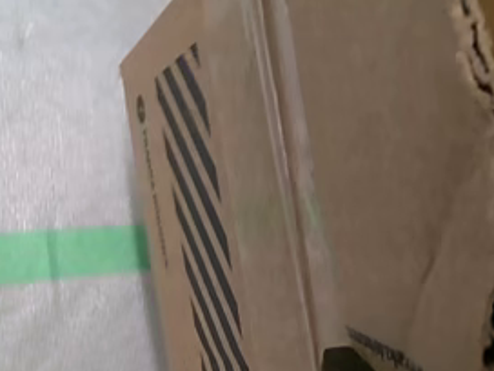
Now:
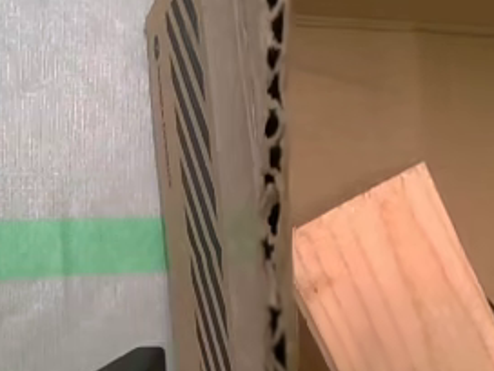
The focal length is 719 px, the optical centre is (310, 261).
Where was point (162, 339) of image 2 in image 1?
[142, 329]
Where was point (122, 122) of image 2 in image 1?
[95, 145]
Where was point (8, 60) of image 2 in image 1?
out of view
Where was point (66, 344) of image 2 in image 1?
[56, 338]
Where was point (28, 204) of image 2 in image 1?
[17, 219]
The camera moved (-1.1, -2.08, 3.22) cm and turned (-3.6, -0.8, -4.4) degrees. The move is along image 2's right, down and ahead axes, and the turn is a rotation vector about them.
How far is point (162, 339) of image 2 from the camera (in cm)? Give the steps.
In image 1: (142, 329)
Lens distortion: small
With the camera's turn undone = (142, 329) rotated by (3.6, 0.8, 4.4) degrees = (150, 271)
Shift in y = 271 - 339 = -68 px
Pixels from centre = 271 - 261 = 10 px
Depth = (focal length * move down - pixels from centre * move ahead) / shift = (719 * (-2.08) - 10 * 3.22) / (-68) = (-1495.52 - 32.2) / (-68) = -1527.72 / (-68) = 22.5 cm
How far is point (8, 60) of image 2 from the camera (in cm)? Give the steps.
In image 1: out of view, so can't triangulate
Depth by eye ≈ 21.5 cm
